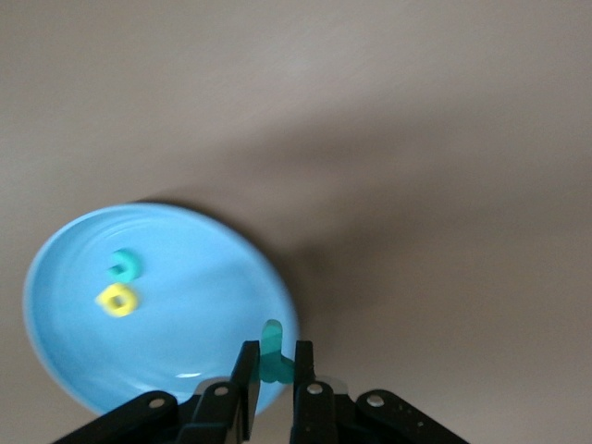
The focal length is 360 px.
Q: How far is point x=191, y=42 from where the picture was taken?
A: Close to 222 mm.
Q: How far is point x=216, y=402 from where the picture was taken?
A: Close to 110 mm.
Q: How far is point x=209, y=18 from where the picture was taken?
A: Close to 217 mm.
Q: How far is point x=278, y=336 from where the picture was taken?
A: Close to 159 mm.
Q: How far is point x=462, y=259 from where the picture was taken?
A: Close to 261 mm.
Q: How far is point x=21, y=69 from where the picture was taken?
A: Close to 232 mm.
